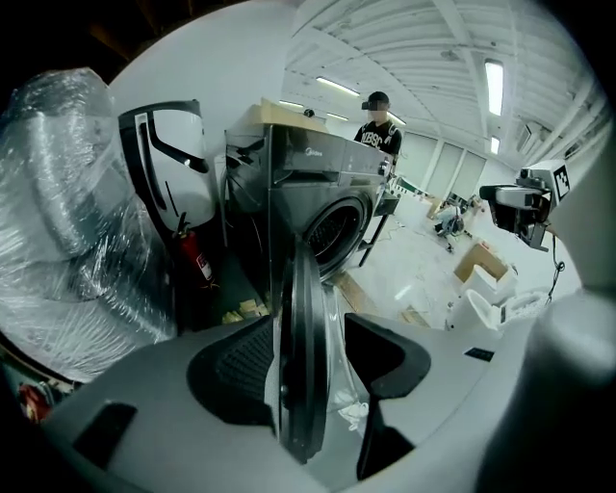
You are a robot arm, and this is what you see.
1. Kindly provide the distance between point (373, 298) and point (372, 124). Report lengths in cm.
162.0 cm.
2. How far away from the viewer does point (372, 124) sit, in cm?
104.5 cm.
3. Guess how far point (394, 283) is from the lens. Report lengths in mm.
1447 mm.
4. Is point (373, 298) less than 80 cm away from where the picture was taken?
No.
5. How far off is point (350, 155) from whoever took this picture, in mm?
360 mm.
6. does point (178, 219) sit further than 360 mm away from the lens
Yes.
